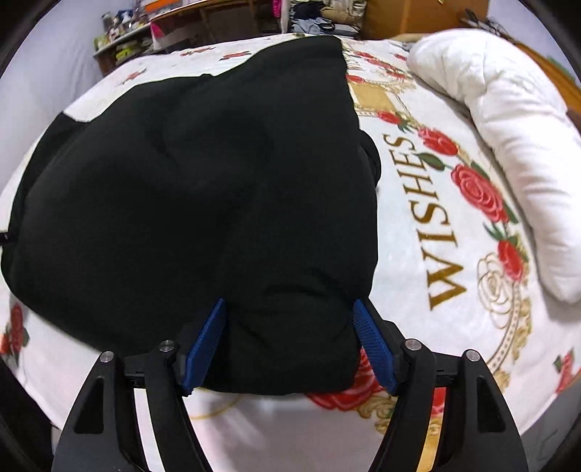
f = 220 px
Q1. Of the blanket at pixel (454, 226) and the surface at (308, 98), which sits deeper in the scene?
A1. The blanket at pixel (454, 226), I'd say.

